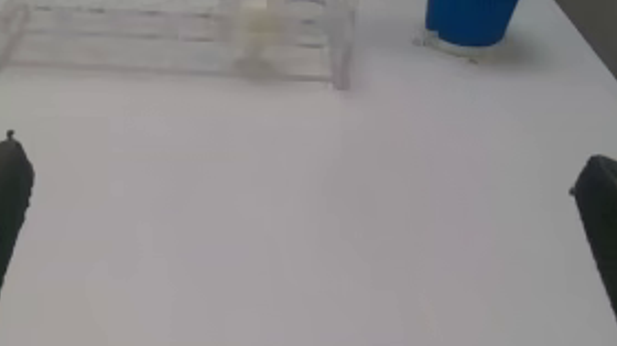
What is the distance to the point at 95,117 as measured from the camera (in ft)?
1.41

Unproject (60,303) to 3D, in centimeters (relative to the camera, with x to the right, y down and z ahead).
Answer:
(-11.3, 5.9, 31.4)

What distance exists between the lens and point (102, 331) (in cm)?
30.5

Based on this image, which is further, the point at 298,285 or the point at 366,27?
the point at 366,27

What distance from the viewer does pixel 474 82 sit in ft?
1.67

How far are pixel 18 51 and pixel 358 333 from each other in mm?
305

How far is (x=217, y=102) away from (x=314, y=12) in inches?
3.54

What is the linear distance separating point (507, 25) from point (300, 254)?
0.28 m

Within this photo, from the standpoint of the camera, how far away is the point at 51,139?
15.99 inches

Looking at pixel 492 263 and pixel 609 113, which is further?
pixel 609 113

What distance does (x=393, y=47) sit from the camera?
1.770 ft

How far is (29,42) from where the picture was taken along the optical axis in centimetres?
47.1

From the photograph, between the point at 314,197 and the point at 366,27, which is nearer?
the point at 314,197

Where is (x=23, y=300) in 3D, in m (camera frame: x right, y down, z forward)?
(-0.130, 0.058, 0.313)

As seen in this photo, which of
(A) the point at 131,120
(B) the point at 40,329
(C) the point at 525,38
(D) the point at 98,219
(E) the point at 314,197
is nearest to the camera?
(B) the point at 40,329

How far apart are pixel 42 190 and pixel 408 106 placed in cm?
23.6

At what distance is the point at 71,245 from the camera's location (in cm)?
34.2

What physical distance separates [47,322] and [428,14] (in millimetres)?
362

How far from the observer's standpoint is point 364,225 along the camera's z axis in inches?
14.88

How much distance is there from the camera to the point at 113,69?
0.47 metres

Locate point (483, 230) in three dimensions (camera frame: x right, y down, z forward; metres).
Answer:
(0.091, 0.031, 0.385)

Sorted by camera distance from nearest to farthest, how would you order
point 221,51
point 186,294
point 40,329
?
point 40,329, point 186,294, point 221,51

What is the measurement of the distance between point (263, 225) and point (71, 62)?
19.8 cm
